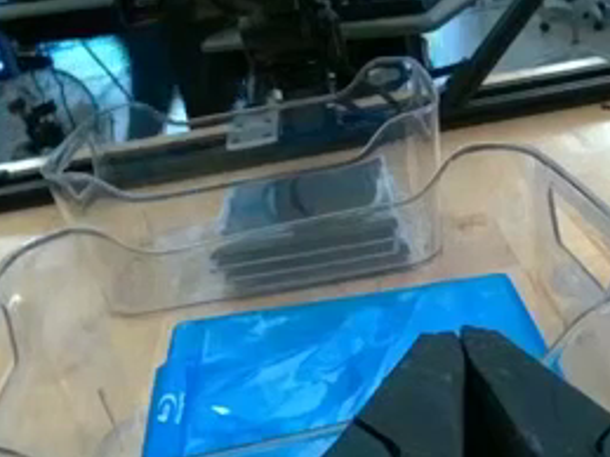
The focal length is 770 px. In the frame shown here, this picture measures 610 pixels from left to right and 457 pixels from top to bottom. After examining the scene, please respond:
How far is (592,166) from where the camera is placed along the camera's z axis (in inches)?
23.19

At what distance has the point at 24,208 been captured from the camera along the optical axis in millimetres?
752

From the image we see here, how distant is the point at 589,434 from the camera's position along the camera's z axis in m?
0.07

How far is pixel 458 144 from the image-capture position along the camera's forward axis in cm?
69.8

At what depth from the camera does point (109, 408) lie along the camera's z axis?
0.42 meters

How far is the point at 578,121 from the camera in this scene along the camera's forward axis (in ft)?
2.26

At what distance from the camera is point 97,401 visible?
428mm

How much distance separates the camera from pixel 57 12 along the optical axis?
1.18m

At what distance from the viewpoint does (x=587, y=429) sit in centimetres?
7.1
